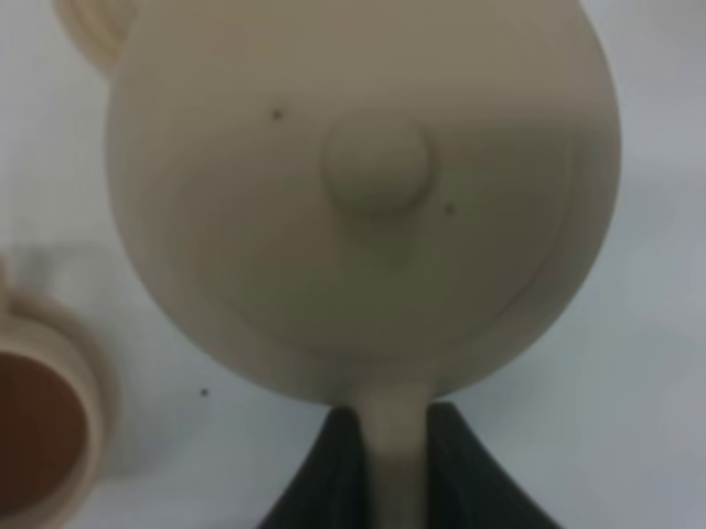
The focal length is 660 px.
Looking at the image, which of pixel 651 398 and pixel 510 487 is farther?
pixel 651 398

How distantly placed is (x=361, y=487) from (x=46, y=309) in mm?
121

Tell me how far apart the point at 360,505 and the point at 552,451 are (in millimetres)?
200

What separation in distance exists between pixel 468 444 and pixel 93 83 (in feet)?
0.49

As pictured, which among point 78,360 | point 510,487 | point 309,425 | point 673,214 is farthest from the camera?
point 673,214

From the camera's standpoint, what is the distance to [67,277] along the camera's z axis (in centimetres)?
19.0

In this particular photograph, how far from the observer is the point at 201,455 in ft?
0.70

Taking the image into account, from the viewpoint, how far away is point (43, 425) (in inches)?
7.03

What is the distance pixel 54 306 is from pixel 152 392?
0.04m

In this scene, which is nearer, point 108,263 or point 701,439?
point 108,263

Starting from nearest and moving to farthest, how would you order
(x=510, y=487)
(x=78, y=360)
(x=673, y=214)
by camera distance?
(x=510, y=487)
(x=78, y=360)
(x=673, y=214)

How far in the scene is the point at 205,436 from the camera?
21.3 centimetres

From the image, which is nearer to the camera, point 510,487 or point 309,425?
point 510,487

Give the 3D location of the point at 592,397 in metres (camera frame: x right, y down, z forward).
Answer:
(0.103, 0.055, 0.287)

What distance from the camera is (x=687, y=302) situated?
295 mm

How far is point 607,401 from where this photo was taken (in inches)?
11.42

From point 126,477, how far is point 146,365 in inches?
1.37

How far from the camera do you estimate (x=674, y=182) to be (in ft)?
0.89

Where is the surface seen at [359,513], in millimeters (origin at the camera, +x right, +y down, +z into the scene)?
(1, 39, 108)

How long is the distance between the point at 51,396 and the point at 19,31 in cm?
9.8

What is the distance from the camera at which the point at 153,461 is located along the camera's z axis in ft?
0.68

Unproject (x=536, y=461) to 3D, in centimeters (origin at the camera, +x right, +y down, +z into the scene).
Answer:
(7.8, 8.2, 28.3)

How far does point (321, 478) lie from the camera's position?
0.09 meters
